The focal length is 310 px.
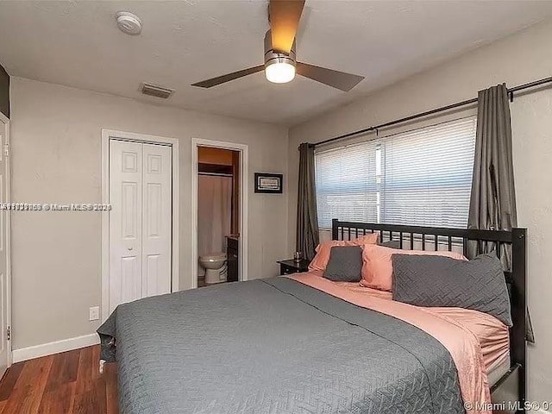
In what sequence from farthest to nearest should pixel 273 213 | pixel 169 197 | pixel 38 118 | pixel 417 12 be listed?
pixel 273 213
pixel 169 197
pixel 38 118
pixel 417 12

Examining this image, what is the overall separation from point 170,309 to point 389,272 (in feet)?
5.10

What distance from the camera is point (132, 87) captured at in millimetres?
2975

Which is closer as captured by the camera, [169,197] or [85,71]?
[85,71]

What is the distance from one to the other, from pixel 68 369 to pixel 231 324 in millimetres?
1918

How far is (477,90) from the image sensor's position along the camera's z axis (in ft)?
7.41

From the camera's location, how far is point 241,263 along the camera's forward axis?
406cm

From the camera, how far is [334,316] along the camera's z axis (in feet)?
5.99

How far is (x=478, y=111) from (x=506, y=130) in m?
0.24

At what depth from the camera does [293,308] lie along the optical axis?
198 centimetres

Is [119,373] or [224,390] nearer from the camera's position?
[224,390]

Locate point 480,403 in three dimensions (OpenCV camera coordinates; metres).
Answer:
(0.99, 0.95, 1.51)

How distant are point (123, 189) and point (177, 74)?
1345 millimetres

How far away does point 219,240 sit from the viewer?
5.88 meters

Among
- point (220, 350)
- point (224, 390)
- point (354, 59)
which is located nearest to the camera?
point (224, 390)

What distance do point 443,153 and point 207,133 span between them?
2.54 m

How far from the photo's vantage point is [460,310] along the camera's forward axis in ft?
6.05

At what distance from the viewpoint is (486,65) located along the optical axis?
2.20 m

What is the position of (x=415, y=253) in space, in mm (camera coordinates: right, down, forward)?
(1030, 341, 2309)

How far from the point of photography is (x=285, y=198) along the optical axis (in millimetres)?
4395

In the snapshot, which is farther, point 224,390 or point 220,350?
point 220,350

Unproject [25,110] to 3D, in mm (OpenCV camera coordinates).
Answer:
(-2241, -860, 2793)

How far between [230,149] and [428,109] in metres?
2.30
